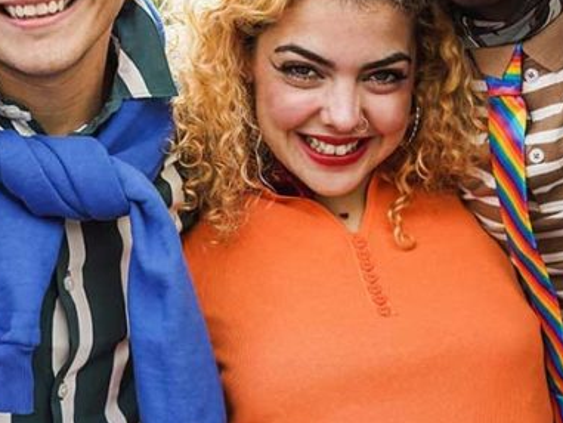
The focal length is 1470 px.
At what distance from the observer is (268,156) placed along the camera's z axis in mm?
3307

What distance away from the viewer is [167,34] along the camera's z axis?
3.55 metres

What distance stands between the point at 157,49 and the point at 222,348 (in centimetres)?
67

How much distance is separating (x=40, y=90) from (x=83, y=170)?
0.31 m

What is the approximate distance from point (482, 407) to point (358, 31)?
0.85 metres

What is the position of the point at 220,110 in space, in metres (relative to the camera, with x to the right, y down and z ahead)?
(-0.13, -0.22, 3.25)

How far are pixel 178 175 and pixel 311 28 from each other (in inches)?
17.1

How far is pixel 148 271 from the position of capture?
9.65 ft

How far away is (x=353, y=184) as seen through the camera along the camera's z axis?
3.20m

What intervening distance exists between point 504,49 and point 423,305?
0.64 m

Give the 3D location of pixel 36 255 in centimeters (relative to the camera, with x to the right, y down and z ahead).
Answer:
(-49, 9, 292)

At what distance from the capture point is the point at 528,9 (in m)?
3.29

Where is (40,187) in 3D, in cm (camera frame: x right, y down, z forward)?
(-48, -5, 290)

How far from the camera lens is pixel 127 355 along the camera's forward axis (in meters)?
3.11

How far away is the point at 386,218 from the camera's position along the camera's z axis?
10.5 feet

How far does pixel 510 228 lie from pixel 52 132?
1.01m

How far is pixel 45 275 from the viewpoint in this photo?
2.92 metres

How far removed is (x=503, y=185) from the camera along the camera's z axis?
3186 mm
